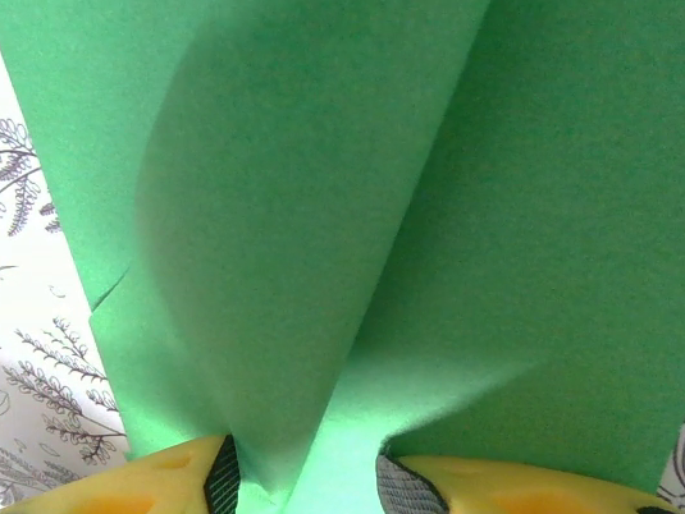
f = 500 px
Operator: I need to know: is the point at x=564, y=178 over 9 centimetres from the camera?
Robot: no
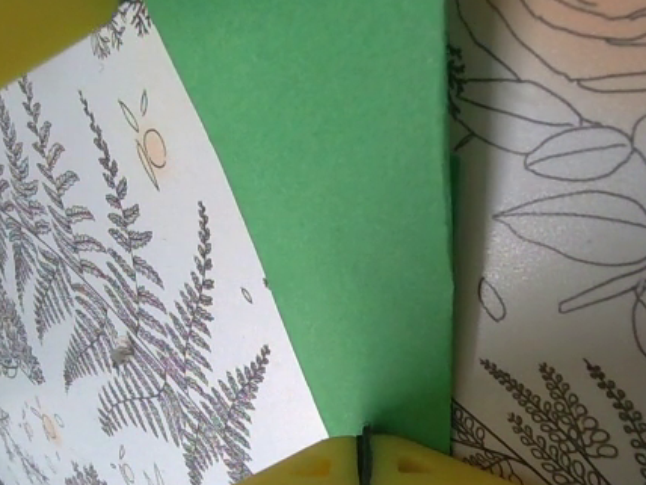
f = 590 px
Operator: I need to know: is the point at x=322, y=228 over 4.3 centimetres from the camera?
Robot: yes
